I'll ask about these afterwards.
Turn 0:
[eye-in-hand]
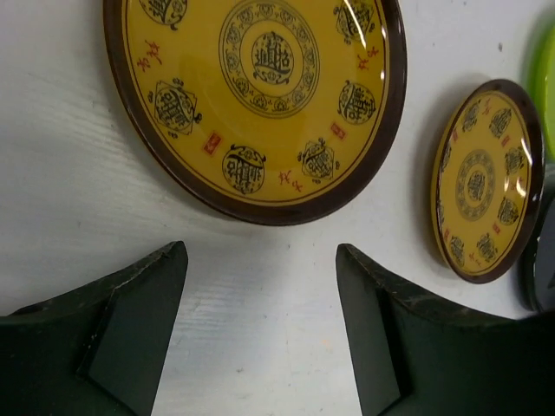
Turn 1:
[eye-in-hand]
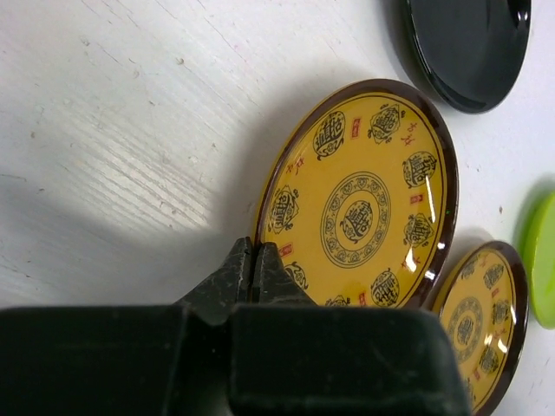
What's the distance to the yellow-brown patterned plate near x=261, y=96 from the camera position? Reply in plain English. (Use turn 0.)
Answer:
The yellow-brown patterned plate near x=261, y=96 has a depth from the camera of 0.160 m.
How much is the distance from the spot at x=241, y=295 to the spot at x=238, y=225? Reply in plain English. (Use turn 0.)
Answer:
The real-world distance between the spot at x=241, y=295 and the spot at x=238, y=225 is approximately 0.036 m.
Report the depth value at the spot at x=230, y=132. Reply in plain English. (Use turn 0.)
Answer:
Measured from the camera, the spot at x=230, y=132 is 0.154 m away.
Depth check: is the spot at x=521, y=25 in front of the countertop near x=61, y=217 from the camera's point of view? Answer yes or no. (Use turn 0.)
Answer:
No
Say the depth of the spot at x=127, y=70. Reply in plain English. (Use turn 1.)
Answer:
The camera is separated from the spot at x=127, y=70 by 0.129 m.
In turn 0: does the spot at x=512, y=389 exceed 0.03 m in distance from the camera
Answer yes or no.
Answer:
Yes
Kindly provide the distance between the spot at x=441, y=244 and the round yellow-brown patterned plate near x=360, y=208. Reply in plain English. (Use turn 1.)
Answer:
The vector from the spot at x=441, y=244 to the round yellow-brown patterned plate near x=360, y=208 has a length of 0.070 m.
